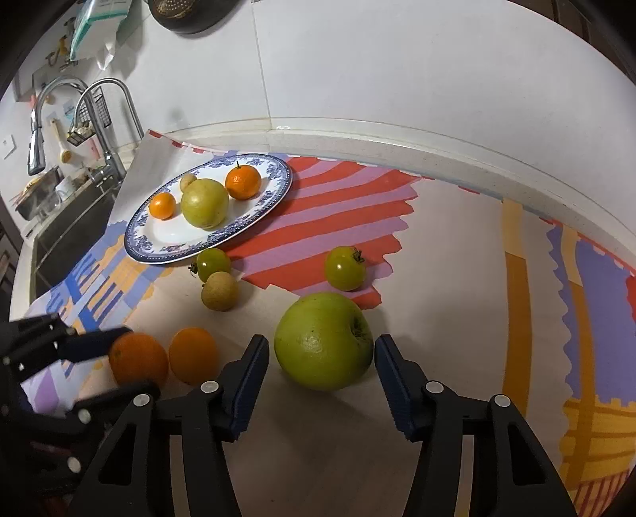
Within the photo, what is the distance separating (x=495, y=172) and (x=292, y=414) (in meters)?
0.280

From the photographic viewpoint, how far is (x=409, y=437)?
65 mm

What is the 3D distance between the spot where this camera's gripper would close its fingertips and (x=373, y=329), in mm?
36

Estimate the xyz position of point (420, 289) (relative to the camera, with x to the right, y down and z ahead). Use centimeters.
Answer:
(7.0, 1.1, 16.4)

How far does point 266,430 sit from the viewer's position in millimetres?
111

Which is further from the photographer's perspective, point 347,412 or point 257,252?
point 257,252

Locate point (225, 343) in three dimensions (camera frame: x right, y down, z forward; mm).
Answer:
(-63, 45, 147)

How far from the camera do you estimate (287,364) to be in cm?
10.6

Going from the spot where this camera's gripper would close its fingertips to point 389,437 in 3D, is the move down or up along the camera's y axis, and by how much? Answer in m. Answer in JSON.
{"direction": "down", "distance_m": 0.049}

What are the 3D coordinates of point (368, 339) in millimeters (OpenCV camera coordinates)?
(22, 30, 110)

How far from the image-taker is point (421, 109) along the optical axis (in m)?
0.200

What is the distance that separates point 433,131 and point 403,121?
3.5cm

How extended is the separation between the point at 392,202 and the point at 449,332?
14.1cm

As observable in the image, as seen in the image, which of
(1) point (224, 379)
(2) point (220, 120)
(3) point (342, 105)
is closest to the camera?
(1) point (224, 379)

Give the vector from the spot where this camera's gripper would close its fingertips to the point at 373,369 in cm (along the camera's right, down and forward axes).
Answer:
(2.8, 1.8, 0.1)

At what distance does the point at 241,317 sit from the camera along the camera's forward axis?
6.28 inches

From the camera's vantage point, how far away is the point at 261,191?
25.1cm

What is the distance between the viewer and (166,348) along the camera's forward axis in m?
0.146

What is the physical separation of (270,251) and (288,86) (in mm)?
221

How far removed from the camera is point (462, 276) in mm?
167

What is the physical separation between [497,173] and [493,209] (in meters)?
0.040

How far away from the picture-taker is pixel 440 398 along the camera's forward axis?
0.069 metres

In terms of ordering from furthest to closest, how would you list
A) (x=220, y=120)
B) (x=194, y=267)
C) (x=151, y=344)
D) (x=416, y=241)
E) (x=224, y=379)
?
1. (x=220, y=120)
2. (x=416, y=241)
3. (x=194, y=267)
4. (x=151, y=344)
5. (x=224, y=379)

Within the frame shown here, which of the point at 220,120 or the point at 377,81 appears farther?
the point at 220,120

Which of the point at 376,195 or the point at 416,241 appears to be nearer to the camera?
the point at 416,241

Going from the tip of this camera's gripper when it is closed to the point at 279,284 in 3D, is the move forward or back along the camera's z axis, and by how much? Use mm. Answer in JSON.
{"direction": "forward", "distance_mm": 47}

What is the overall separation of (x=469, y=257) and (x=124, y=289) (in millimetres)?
321
